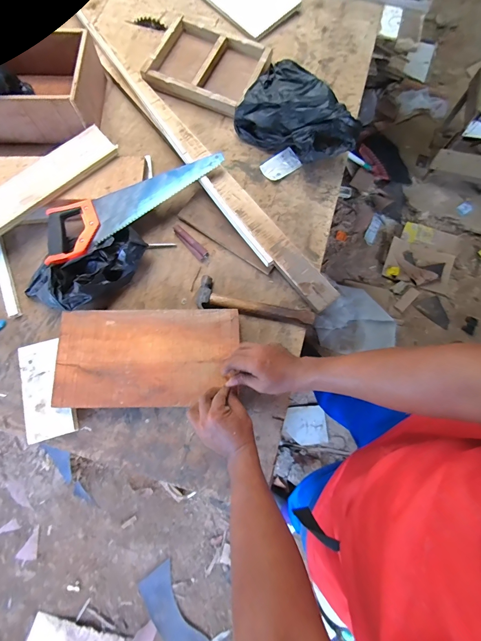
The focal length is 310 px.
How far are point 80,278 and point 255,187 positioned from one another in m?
0.452

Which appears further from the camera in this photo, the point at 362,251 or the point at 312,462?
the point at 362,251

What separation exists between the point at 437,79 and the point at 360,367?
7.361ft

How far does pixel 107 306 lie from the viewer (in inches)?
26.21

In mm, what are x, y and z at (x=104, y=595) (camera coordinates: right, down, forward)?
(-540, 1090, 1210)

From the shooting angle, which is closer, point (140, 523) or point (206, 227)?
point (206, 227)

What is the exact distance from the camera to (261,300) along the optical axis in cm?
68.1

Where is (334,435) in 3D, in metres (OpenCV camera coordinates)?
(0.411, 0.504, 1.342)

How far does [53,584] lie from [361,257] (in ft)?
6.341

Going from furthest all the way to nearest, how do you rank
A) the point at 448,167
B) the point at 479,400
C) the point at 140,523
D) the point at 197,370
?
the point at 448,167 → the point at 140,523 → the point at 197,370 → the point at 479,400

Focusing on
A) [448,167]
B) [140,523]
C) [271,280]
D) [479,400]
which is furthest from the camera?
[448,167]

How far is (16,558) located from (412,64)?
134.15 inches

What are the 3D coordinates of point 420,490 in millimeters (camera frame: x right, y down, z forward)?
(193, 183, 329)

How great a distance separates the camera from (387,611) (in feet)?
0.885

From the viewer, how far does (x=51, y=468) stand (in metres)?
1.322

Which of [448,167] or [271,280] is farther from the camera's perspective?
[448,167]

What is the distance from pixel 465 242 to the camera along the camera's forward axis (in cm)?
151.8

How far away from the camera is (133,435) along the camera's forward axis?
0.600 m

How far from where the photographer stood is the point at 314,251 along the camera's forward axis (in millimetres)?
706

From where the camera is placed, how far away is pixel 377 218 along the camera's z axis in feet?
5.147

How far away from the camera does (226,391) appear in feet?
1.783

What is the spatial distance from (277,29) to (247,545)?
122.9cm

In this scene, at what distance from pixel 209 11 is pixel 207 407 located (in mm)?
1110
